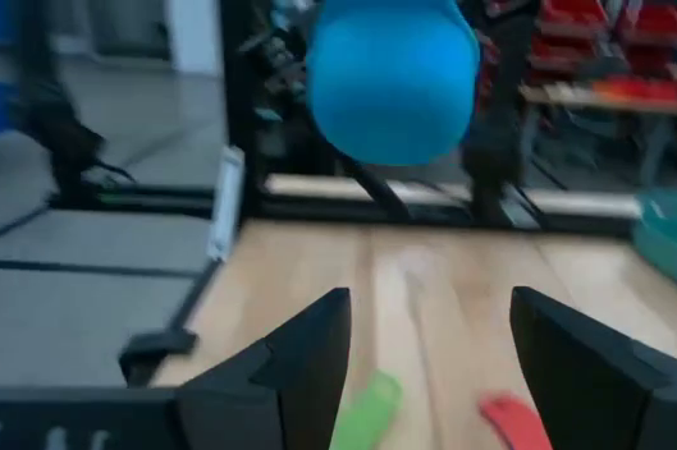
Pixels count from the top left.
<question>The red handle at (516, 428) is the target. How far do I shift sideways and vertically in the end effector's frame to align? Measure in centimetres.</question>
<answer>The sideways and vertical offset from the gripper's axis to the red handle at (516, 428) is 8.5cm to the right and 19.6cm down.</answer>
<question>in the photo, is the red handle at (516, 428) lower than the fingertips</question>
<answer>Yes.</answer>
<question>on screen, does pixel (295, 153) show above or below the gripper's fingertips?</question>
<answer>In the frame, pixel (295, 153) is above the gripper's fingertips.</answer>
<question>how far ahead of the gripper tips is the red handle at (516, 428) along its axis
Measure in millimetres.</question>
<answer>146mm from the fingertips.</answer>
